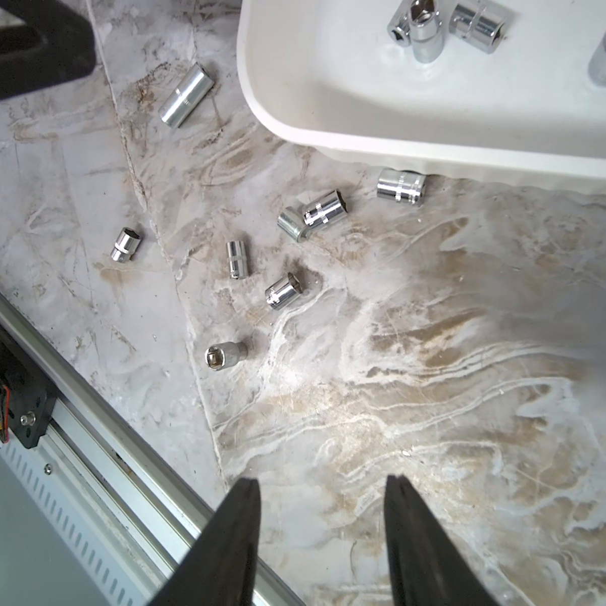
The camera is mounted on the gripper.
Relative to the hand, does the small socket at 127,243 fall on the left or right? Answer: Left.
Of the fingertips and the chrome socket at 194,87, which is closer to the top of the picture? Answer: The chrome socket at 194,87.
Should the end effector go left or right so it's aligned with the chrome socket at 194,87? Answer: Left.
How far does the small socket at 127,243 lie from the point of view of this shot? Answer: 28.1 centimetres.
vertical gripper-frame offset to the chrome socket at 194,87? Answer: 10.8 centimetres up.
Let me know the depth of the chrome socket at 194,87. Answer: 25.1 centimetres.
